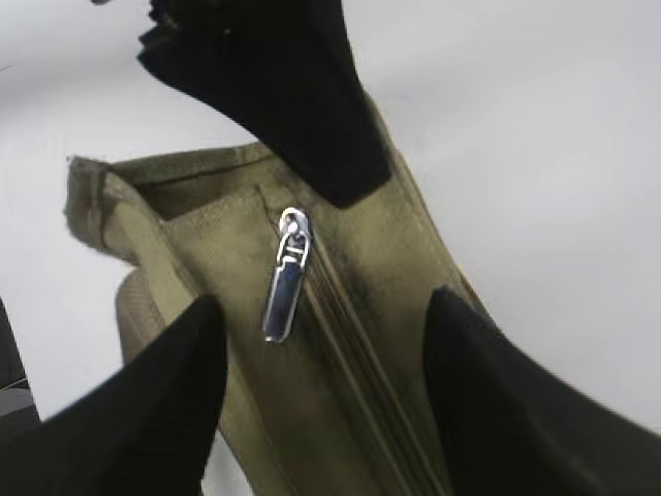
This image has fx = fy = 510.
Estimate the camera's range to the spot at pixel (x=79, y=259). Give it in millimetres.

Approximately 356 millimetres

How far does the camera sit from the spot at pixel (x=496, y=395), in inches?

Approximately 3.1 inches

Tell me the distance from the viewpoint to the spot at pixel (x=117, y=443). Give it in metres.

Approximately 0.066 metres

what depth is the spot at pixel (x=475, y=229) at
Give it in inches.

Approximately 14.8 inches

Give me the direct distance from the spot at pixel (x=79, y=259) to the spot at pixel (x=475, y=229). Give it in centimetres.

Approximately 28.4 centimetres

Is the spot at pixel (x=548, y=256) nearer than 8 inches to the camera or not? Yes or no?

No

